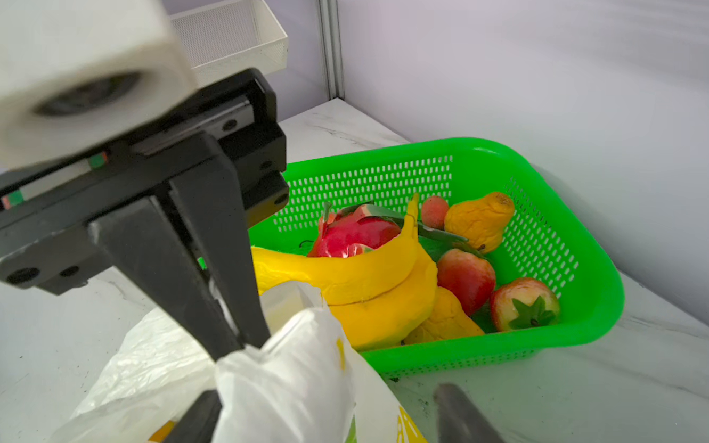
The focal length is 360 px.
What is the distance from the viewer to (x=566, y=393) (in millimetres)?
348

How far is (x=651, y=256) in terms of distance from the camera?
0.419m

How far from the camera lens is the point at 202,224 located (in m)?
0.108

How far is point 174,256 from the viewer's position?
4.12 inches

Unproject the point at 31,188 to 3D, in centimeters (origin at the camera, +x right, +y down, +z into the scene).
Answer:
(-9.6, -0.9, 9.8)

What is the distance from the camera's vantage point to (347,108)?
76.1 centimetres

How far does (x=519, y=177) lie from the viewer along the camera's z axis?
1.348 ft

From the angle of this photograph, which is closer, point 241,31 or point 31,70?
point 31,70

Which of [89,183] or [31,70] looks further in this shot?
[89,183]

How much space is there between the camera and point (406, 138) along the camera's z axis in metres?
0.687

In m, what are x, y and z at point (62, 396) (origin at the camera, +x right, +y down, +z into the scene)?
(-0.310, 0.173, 0.364)

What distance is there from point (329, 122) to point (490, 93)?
33.2 centimetres

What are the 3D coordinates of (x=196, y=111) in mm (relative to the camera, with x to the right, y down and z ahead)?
(-56, -36, 120)

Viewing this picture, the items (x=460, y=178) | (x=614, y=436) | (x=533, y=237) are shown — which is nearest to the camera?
(x=614, y=436)

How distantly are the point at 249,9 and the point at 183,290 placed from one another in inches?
24.79

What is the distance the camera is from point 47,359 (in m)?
0.395

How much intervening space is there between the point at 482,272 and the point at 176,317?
32.9 centimetres

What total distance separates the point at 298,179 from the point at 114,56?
1.357ft

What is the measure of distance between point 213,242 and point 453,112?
52.4 centimetres

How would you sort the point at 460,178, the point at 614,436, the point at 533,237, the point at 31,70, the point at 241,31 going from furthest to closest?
the point at 241,31 > the point at 460,178 > the point at 533,237 > the point at 614,436 > the point at 31,70

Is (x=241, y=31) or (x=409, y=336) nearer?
(x=409, y=336)

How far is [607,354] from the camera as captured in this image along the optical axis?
14.56 inches

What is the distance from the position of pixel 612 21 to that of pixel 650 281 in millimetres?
264
